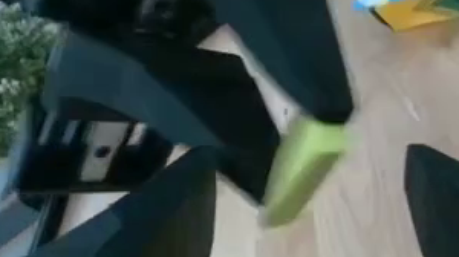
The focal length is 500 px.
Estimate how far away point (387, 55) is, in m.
0.33
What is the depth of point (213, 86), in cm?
13.6
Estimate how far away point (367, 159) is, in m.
0.29
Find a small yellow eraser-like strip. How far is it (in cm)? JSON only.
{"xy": [314, 141], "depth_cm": 9.5}
